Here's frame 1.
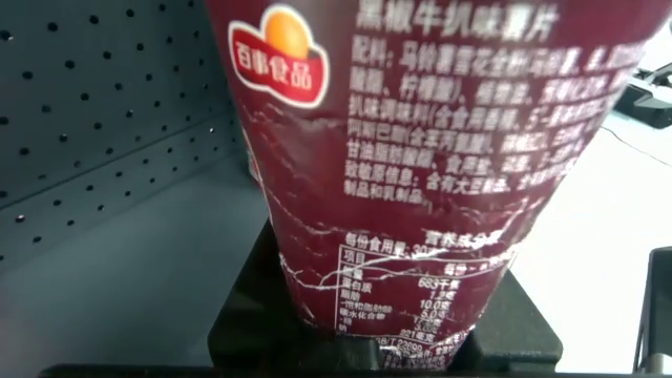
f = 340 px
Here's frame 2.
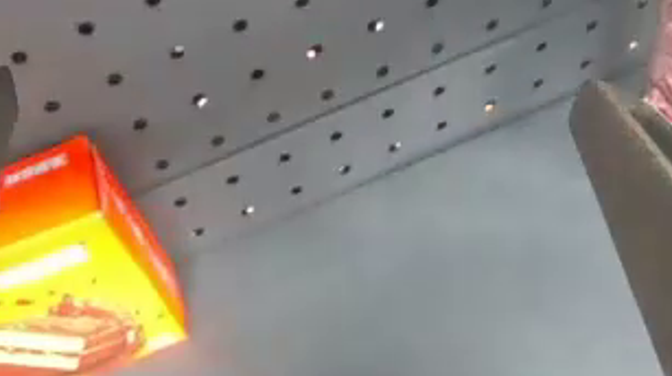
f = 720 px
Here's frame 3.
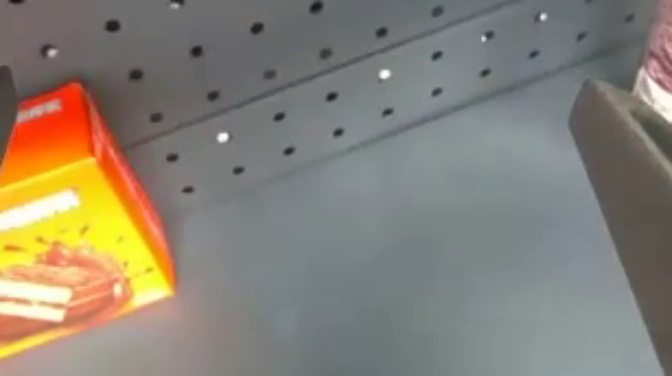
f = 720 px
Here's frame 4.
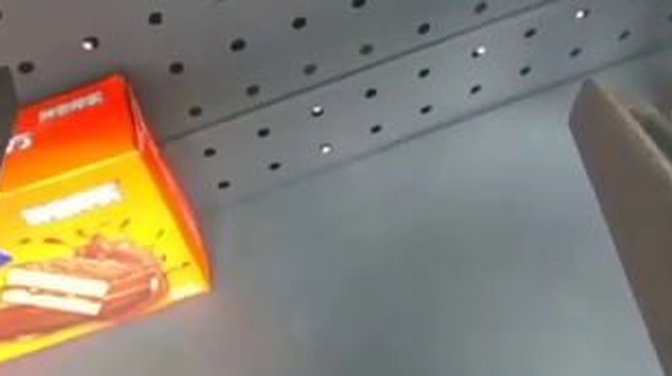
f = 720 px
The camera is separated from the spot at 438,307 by 30.1 cm.
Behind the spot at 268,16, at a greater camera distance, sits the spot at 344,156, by 7.8 cm.
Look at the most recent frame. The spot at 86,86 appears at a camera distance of 25.0 cm.
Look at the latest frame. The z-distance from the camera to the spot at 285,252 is 32.1 cm.
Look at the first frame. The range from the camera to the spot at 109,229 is 30.8 cm.
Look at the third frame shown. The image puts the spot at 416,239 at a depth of 31.9 cm.
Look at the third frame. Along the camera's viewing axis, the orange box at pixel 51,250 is 25.7 cm out.
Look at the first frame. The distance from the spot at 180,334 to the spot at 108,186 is 14.7 cm.
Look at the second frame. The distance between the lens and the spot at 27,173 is 24.9 cm.
